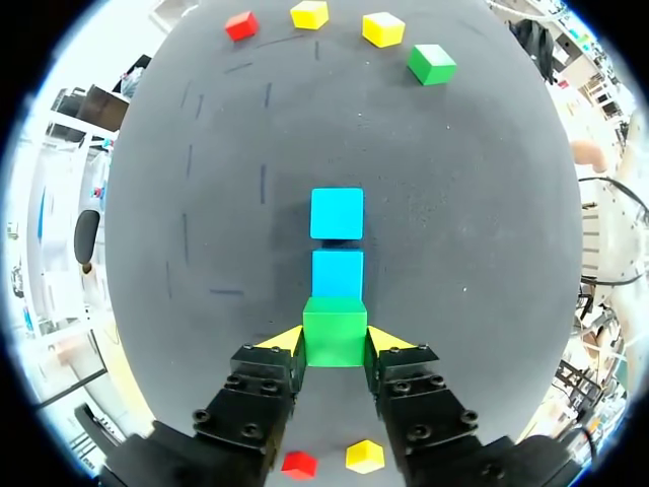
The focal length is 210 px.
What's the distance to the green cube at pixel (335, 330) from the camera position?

95 mm

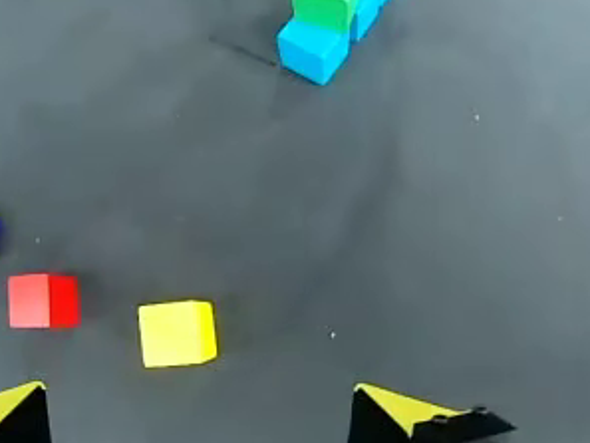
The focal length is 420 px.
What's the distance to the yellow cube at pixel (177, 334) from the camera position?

184 mm

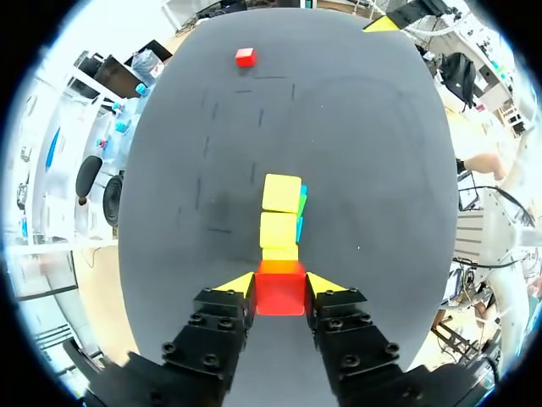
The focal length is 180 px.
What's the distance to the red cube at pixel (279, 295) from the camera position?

100 mm

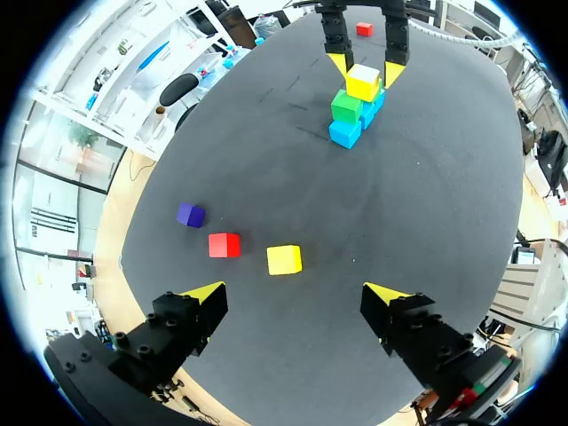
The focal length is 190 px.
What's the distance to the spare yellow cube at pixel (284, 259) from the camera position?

193 mm

